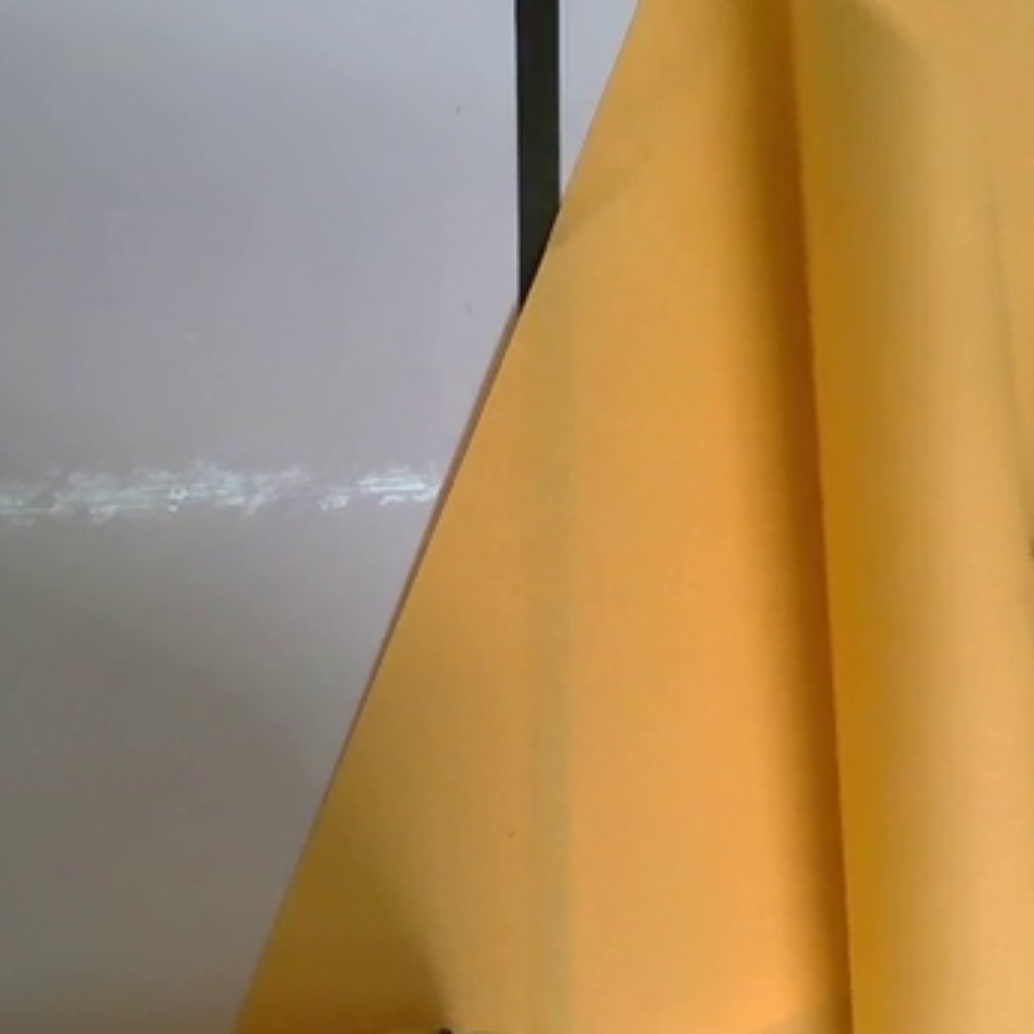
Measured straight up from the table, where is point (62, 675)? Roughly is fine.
about 0 millimetres
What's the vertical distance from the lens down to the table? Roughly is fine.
about 74 millimetres
